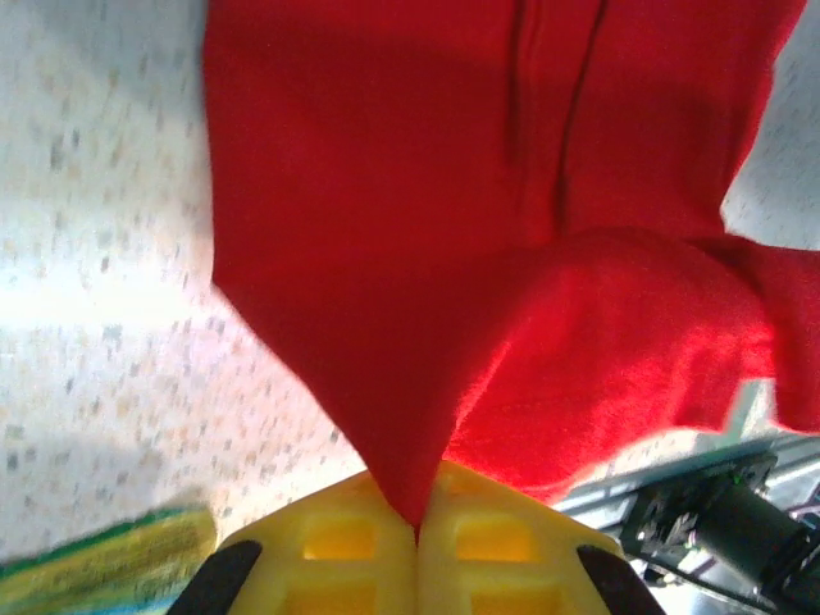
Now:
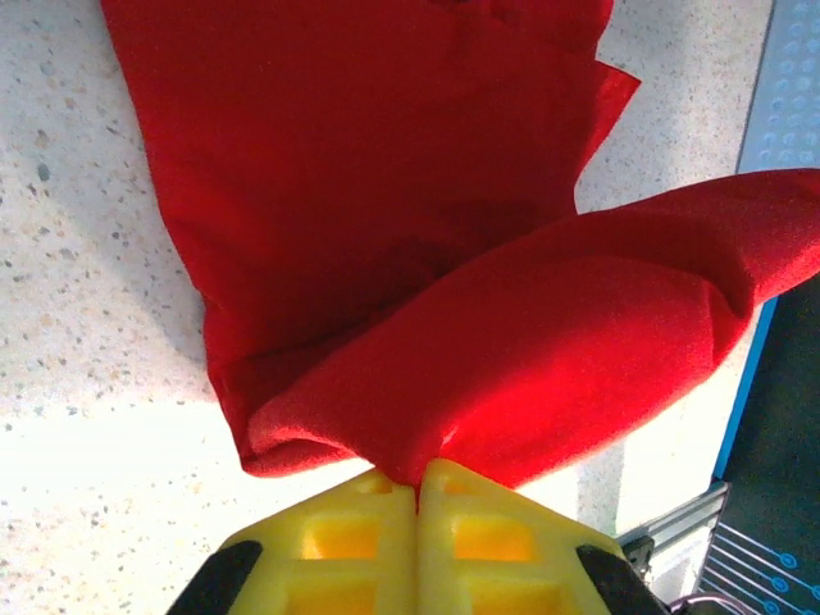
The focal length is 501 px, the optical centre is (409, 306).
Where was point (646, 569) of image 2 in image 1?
[762, 489]
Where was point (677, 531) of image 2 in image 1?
[796, 456]
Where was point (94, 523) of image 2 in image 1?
[56, 160]
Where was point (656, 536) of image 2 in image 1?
[780, 453]
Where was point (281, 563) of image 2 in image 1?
on the gripper
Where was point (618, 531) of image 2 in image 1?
[742, 435]
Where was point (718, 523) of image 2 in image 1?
out of view
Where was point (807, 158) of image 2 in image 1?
out of view
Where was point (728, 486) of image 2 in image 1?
out of view
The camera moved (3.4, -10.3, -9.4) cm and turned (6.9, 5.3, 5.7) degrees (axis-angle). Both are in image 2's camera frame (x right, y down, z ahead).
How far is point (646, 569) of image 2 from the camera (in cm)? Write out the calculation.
In image 1: (762, 489)
Lens distortion: small
Corrected for the turn = (762, 489) rotated by (-6.9, -5.3, -5.7) degrees = (730, 513)
Parallax in x = 730 − 646 = 84 px
Pixels from centre = 730 − 409 = 321 px
Depth = (focal length × move right − pixels from centre × move ahead) ÷ parallax = (501 × 3.4 − 321 × (-9.4)) ÷ 84 = (1703.4 − (-3017.4)) ÷ 84 = 4720.8 ÷ 84 = 56.2 cm
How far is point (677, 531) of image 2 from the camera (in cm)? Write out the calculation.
In image 1: (796, 456)
Lens distortion: small
Corrected for the turn = (796, 456) rotated by (-6.9, -5.3, -5.7) degrees = (755, 475)
Parallax in x = 755 − 677 = 78 px
Pixels from centre = 755 − 409 = 346 px
Depth = (focal length × move right − pixels from centre × move ahead) ÷ parallax = (501 × 3.4 − 346 × (-9.4)) ÷ 78 = (1703.4 − (-3252.4)) ÷ 78 = 4955.8 ÷ 78 = 63.5 cm
